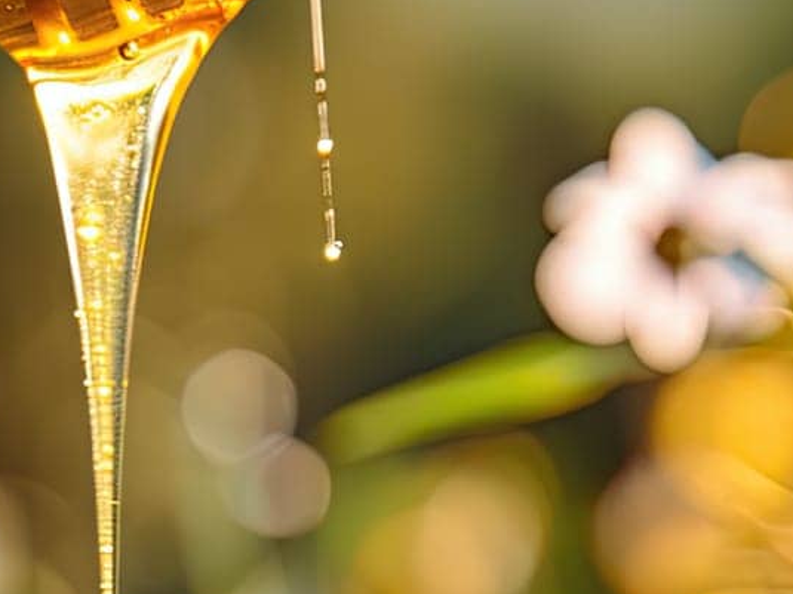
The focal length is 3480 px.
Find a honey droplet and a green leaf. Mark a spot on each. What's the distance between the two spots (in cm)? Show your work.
Honey droplet: pixel (322, 108), depth ≈ 52.5 cm
Green leaf: pixel (482, 394), depth ≈ 61.6 cm
Difference in the image plane ≈ 4.9 cm
Depth difference = 61.6 - 52.5 = 9.1 cm
Total distance = sqrt(difference in the image plane^2 + depth difference^2) = sqrt(4.9^2 + 9.1^2) = 10.3 cm
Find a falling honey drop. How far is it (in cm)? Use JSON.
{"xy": [108, 259], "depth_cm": 49.1}
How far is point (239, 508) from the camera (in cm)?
79.1
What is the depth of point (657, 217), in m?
0.605
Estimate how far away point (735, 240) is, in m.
0.583
